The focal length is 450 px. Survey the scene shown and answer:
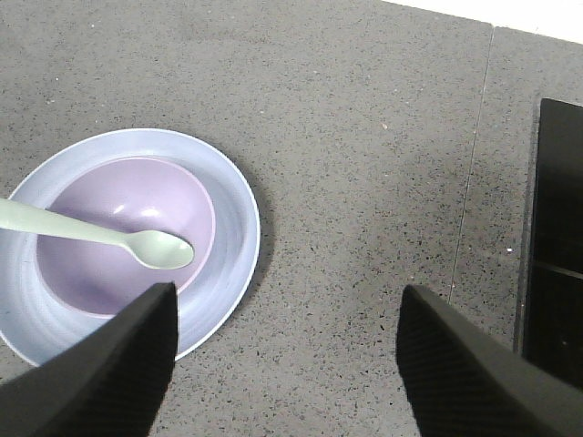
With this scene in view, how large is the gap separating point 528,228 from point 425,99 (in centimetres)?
17.0

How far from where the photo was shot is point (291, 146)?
456mm

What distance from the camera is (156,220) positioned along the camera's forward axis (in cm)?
40.0

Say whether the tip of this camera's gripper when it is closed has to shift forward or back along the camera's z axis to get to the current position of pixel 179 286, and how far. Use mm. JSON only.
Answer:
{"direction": "forward", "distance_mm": 226}

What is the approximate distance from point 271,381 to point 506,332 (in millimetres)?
190

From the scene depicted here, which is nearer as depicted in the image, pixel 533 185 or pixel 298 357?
pixel 298 357

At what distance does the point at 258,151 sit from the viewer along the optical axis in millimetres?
453

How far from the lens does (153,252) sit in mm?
373

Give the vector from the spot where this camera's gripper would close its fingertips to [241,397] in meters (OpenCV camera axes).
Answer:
(-0.037, 0.115, 0.217)

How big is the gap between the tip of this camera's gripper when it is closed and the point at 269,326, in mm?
254

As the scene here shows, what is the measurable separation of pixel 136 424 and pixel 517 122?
0.48m

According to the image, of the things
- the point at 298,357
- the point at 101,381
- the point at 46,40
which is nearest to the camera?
the point at 101,381

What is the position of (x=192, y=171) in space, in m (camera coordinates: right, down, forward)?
(-0.092, -0.030, 0.422)

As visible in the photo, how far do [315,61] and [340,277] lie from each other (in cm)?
26.2

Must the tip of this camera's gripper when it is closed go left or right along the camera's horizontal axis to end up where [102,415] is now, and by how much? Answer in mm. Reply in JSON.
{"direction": "left", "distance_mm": 30}

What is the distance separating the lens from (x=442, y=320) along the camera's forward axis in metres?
0.10

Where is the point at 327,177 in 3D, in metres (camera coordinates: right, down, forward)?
(0.035, -0.025, 0.436)

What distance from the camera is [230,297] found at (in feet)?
1.17

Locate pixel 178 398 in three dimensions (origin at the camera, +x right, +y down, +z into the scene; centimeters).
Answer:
(-8.3, 14.5, 33.7)

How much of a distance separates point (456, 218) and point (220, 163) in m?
0.22

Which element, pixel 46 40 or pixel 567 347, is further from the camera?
pixel 46 40

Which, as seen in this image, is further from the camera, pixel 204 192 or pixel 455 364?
pixel 204 192

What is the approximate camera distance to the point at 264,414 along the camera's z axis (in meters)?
0.33

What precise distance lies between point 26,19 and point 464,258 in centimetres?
57.0

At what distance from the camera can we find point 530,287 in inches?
14.93

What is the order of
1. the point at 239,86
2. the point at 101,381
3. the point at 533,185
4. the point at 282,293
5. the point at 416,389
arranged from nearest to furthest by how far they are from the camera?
1. the point at 101,381
2. the point at 416,389
3. the point at 282,293
4. the point at 533,185
5. the point at 239,86

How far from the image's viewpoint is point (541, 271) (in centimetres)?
38.8
